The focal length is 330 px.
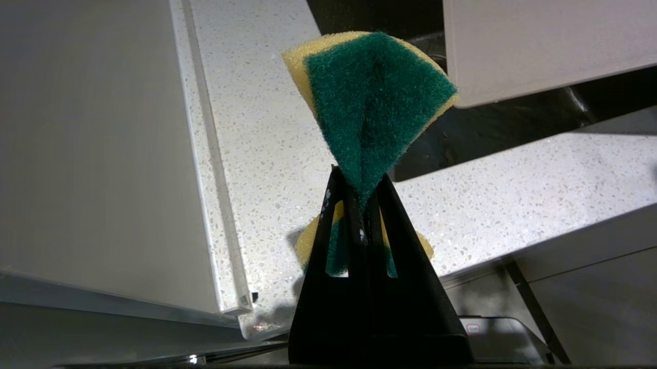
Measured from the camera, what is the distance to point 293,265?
0.30 metres

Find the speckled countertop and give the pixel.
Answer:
(513, 190)

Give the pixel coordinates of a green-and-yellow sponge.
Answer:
[372,97]
